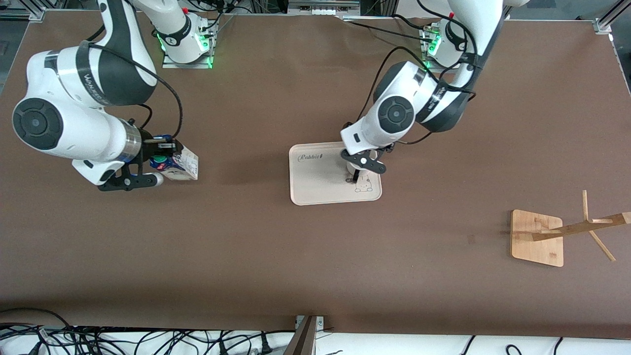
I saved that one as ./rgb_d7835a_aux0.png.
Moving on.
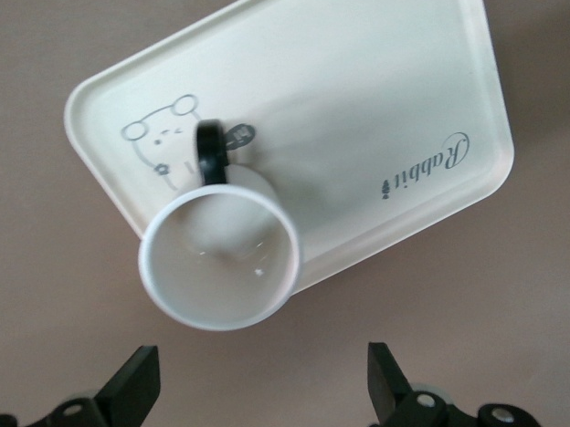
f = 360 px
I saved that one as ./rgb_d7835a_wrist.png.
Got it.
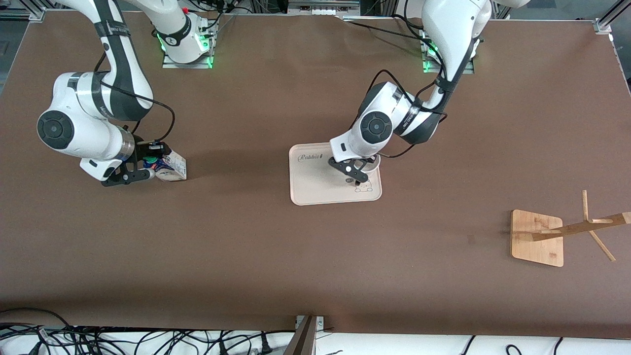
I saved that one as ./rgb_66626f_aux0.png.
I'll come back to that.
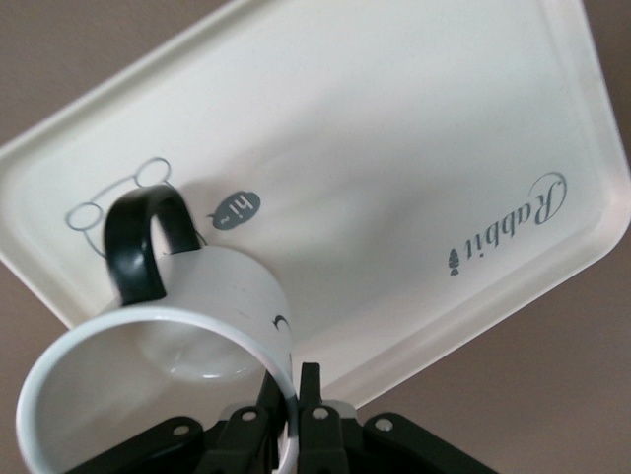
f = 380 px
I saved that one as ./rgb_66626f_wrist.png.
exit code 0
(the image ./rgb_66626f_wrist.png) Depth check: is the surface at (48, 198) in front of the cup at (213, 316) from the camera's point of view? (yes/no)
No.

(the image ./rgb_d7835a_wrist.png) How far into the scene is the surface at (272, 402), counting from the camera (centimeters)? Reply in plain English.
It's roughly 36 centimetres from the lens.

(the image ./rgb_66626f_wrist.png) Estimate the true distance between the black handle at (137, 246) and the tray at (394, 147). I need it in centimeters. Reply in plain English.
14 centimetres or so.

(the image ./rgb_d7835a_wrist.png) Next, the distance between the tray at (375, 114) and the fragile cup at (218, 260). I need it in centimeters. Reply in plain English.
The distance is about 17 centimetres.

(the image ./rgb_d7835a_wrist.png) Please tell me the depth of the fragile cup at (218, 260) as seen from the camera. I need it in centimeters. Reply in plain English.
29 centimetres or so.

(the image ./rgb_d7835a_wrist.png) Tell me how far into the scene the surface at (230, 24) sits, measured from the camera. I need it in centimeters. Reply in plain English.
Close to 24 centimetres.

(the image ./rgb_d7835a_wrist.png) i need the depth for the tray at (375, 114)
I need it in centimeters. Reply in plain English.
It's 28 centimetres away.

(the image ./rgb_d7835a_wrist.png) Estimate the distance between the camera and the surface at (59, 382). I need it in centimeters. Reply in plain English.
Maybe 32 centimetres.

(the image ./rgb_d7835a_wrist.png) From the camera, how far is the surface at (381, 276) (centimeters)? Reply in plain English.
Maybe 33 centimetres.

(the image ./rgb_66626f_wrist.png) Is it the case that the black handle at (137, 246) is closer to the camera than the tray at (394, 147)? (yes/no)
Yes.

